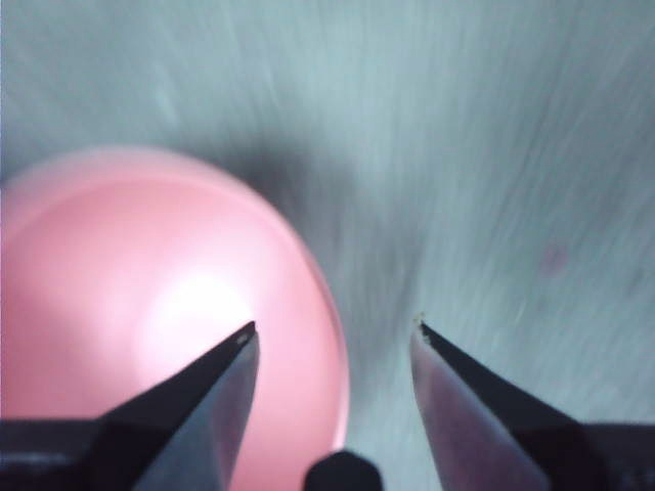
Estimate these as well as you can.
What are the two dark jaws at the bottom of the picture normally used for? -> They are used for gripping and picking up objects.
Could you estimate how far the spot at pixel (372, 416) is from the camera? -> 221 mm
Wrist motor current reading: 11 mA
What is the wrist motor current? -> 11 mA
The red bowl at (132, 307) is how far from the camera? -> 218 mm
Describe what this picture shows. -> A blurry close-up shows a gripper's two dark fingers over a shiny pink dish-like object on a greyish surface.
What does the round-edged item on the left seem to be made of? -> It seems to be made of smooth, shiny plastic.
